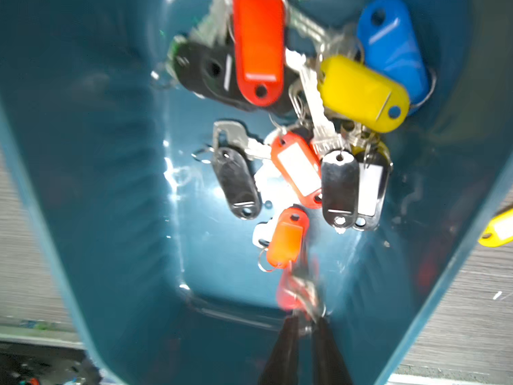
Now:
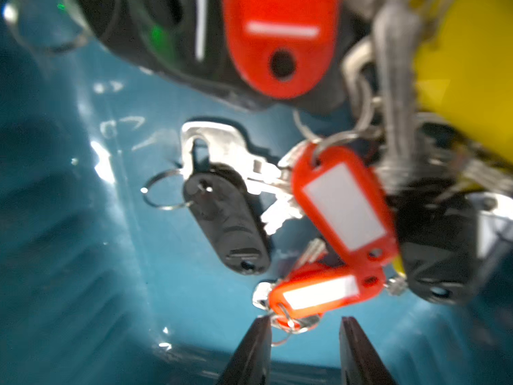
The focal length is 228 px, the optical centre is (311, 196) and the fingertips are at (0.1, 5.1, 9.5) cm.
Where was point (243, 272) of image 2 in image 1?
[244, 218]
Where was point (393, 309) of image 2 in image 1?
[343, 246]
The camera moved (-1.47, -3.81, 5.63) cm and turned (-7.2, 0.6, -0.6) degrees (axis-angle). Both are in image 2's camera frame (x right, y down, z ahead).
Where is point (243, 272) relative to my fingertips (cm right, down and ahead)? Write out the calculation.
In image 1: (244, 218)
Lens distortion: small
Without the rotation = (244, 218) rotated by (7.2, -0.6, 0.6) degrees = (242, 189)
Shift in y = 189 − 272 = -83 px
Pixels from centre = 189 − 196 = -7 px
Depth = (focal length × move down − pixels from centre × move ahead) ÷ shift = (228 × (-3.81) − (-7) × 5.63) ÷ (-83) = (-868.68 − (-39.41)) ÷ (-83) = -829.27 ÷ (-83) = 10.0 cm
Right of the camera ≈ -3.0 cm
Down from the camera ≈ 3.1 cm
Offset = (right, down, depth) − fingertips = (-3.0, 3.1, 10.0) − (0.1, 5.1, 9.5) = (-3.1, -2.0, 0.5) cm
Is that point where the fingertips would close? maybe
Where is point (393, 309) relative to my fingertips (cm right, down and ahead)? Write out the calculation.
In image 1: (343, 246)
Lens distortion: small
Without the rotation = (343, 246) rotated by (7.2, -0.6, 0.6) degrees = (340, 217)
Shift in y = 217 − 309 = -92 px
Pixels from centre = 217 − 196 = 21 px
Depth = (focal length × move down − pixels from centre × move ahead) ÷ shift = (228 × (-3.81) − 21 × 5.63) ÷ (-92) = (-868.68 − 118.23) ÷ (-92) = -986.91 ÷ (-92) = 10.7 cm
Right of the camera ≈ 3.8 cm
Down from the camera ≈ 4.9 cm
Offset = (right, down, depth) − fingertips = (3.8, 4.9, 10.7) − (0.1, 5.1, 9.5) = (3.7, -0.2, 1.2) cm
Is that point where the fingertips would close? maybe
